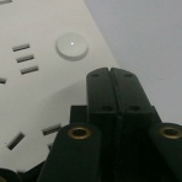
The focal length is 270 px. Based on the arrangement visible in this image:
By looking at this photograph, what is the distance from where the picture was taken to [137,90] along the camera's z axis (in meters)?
0.092

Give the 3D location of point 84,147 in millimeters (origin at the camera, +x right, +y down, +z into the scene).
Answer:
(-2, 15, 69)

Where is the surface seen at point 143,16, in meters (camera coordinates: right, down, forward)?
(0.036, -0.051, 0.187)

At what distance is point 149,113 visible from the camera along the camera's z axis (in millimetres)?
80

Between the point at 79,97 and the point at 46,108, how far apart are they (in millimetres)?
14

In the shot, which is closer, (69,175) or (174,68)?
(69,175)

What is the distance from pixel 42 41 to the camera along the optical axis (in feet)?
0.403

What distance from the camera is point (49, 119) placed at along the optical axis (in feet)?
0.341

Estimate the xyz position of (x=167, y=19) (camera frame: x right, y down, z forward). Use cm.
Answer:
(5.4, -5.0, 18.9)

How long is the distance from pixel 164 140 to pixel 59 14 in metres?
0.087

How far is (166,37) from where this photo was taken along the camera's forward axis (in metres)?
0.180

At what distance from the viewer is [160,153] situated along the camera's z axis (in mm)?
67

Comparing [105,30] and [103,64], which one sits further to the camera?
[105,30]

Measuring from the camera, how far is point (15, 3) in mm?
132

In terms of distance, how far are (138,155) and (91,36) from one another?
67 millimetres

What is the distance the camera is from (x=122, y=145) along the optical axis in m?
0.081

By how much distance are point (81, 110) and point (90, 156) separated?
3.0cm

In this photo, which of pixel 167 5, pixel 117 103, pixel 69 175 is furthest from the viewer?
pixel 167 5

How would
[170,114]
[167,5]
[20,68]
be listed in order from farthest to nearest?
[167,5]
[170,114]
[20,68]

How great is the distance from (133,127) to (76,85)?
0.041 meters

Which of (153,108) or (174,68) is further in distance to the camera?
(174,68)

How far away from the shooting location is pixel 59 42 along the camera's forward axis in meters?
0.122

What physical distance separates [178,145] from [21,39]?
84 millimetres
